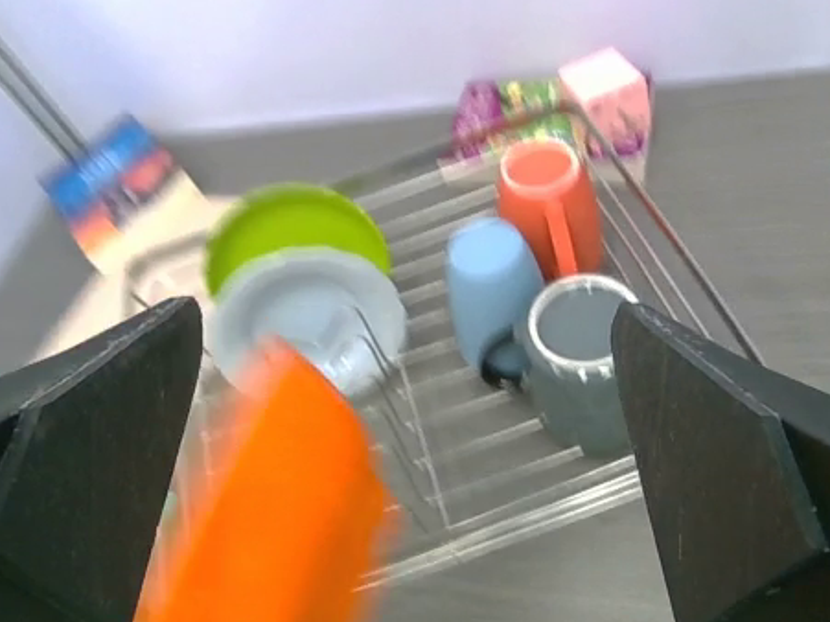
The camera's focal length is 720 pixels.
What distance along the pointing axis separates the jaws from the orange mug at [545, 184], in centimeters? Digits only.
=> 27.4
What distance along the pointing axis separates the jaws from the lime-green plate at [291, 214], in centimeters? Digits only.
=> 29.5
What distance along the pointing axis separates the jaws from the light blue cup at [492, 269], in centimeters? Digits only.
=> 20.3
How much left-right adjustment before the fingers are lined up with the lime-green plate at [291, 214], in centimeters? Digits only. Positive means left.
=> 9.6
does the gripper need to shift right to line up with the orange mug at [545, 184]
Return a boolean.
=> true
Estimate how far the light blue cup at [492, 269] sits to the left or right of the gripper tips. Give it in centimeters. Digits only. Count left as positive.
=> -5.2
